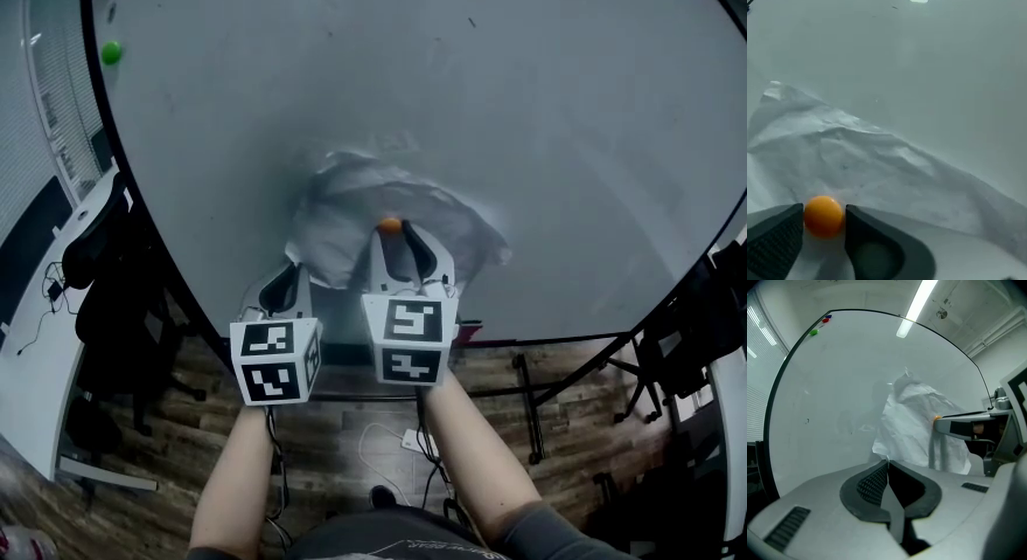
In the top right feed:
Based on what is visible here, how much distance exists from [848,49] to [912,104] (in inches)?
3.79

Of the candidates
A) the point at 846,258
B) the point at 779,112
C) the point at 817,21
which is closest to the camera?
the point at 846,258

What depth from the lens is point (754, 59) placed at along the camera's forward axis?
0.493 ft

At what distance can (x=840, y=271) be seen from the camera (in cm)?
9.0

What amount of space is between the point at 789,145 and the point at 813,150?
2.3cm

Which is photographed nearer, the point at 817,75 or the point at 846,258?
the point at 846,258

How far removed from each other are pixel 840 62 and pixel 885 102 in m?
0.071

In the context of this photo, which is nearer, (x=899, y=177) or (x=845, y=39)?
(x=899, y=177)

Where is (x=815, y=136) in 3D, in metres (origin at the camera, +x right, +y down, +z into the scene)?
(-0.059, -0.002, 0.119)

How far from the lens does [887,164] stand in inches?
4.66

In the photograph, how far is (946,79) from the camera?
15.0cm

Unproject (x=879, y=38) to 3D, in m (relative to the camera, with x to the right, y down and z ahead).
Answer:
(-0.001, -0.117, 0.165)

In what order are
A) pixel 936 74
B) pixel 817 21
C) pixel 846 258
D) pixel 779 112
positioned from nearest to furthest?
1. pixel 846 258
2. pixel 779 112
3. pixel 936 74
4. pixel 817 21

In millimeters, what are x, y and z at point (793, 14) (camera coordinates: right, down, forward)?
(-144, -231, 189)

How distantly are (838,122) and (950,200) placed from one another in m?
0.105

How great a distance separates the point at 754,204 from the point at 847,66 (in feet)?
0.540

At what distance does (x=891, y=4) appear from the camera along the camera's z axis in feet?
0.639

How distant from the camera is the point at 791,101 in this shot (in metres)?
0.129

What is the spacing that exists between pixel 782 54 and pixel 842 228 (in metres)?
0.216

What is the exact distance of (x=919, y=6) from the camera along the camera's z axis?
0.195 meters

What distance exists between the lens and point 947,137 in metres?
0.130

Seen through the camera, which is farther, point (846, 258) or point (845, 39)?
point (845, 39)

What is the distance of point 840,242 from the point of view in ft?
0.318
